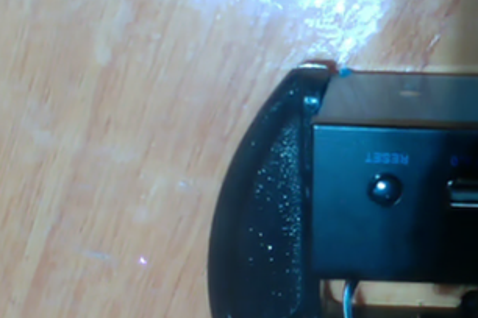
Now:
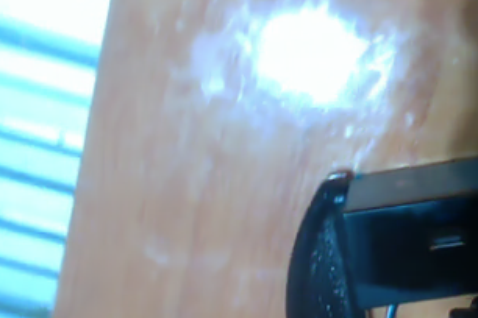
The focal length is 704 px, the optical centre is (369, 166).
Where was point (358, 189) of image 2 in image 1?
[342, 91]
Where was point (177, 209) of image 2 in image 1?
[73, 70]
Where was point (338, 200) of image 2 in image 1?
[309, 101]
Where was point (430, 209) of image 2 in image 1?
[453, 144]
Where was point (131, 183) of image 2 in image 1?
[10, 19]
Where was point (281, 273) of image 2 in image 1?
[212, 187]
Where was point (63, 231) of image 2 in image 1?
out of view
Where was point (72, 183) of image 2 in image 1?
out of view
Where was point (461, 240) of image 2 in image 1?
out of view
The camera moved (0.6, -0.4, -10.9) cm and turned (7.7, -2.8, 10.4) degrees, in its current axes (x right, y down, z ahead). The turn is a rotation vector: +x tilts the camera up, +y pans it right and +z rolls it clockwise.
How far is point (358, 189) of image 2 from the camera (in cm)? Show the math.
Match in image 1: (342, 91)
Lens distortion: small
With the camera's turn undone = (342, 91) rotated by (-7.7, 2.8, -10.4) degrees = (372, 188)
Disparity in x = 372 - 358 = 14 px
Pixels from centre = 372 - 369 = 3 px
Depth = (focal length * move right - pixels from centre * move ahead) / disparity = (704 * 0.6 - 3 * (-10.9)) / 14 = (422.4 - (-32.7)) / 14 = 455.1 / 14 = 32.5 cm
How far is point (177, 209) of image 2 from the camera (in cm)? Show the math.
Match in image 1: (73, 70)
Lens distortion: small
With the camera's turn undone = (73, 70) rotated by (-7.7, 2.8, -10.4) degrees = (110, 216)
Disparity in x = 110 - 177 = -67 px
Pixels from centre = 110 - 369 = -259 px
Depth = (focal length * move right - pixels from centre * move ahead) / disparity = (704 * 0.6 - (-259) * (-10.9)) / (-67) = (422.4 - 2823.1) / (-67) = -2400.7 / (-67) = 35.8 cm
